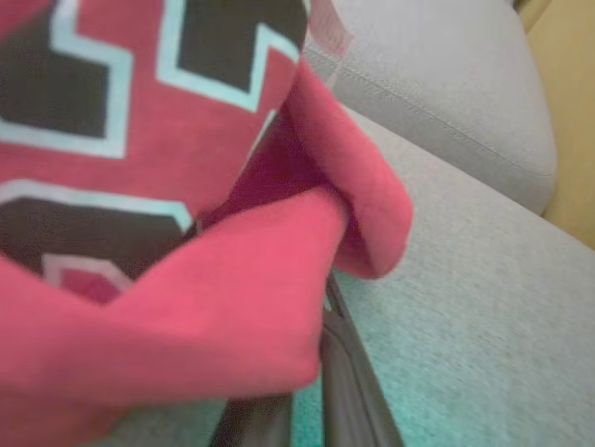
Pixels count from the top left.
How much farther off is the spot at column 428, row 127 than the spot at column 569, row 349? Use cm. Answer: Approximately 24.0 cm.
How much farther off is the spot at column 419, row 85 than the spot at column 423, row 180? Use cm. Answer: Approximately 18.0 cm.
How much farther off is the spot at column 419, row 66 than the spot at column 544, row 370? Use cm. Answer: Approximately 27.7 cm.
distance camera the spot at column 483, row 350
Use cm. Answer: I'd say 12.7 cm.
